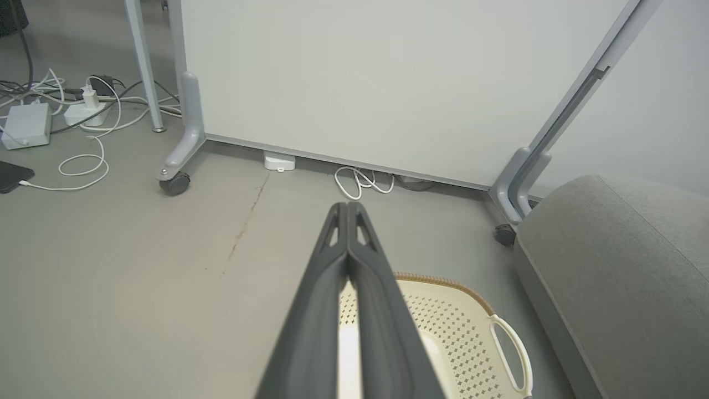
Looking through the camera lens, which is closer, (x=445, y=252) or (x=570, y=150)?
(x=445, y=252)

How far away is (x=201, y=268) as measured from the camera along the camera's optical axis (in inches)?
21.27

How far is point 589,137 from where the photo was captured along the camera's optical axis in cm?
77.5

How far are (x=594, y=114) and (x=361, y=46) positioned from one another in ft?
2.216

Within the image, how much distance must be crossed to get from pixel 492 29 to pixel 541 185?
560mm

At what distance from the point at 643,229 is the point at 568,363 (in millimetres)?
273

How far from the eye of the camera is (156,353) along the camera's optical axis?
0.416m

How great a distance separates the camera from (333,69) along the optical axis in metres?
0.651

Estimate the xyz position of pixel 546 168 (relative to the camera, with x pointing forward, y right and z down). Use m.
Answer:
(0.852, 0.616, -0.075)

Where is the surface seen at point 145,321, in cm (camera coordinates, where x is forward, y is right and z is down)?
(44.6, -36.1, 22.3)

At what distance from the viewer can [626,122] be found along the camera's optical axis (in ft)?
2.420

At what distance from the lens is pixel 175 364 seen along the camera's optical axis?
0.412m

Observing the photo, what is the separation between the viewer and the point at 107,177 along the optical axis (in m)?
0.658

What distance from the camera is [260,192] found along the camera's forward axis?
0.738m

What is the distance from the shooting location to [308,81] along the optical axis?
669 millimetres

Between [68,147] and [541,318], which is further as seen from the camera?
[68,147]

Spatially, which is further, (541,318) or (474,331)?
(541,318)

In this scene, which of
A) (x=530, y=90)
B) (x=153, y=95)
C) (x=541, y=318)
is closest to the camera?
(x=541, y=318)

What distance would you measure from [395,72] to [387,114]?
11.0 cm

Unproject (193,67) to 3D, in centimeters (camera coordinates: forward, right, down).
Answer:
(64.2, -39.6, -30.3)

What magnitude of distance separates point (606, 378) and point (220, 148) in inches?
40.41

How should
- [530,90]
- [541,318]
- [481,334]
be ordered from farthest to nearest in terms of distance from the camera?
[530,90] > [541,318] > [481,334]

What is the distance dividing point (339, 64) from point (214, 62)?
0.986 feet
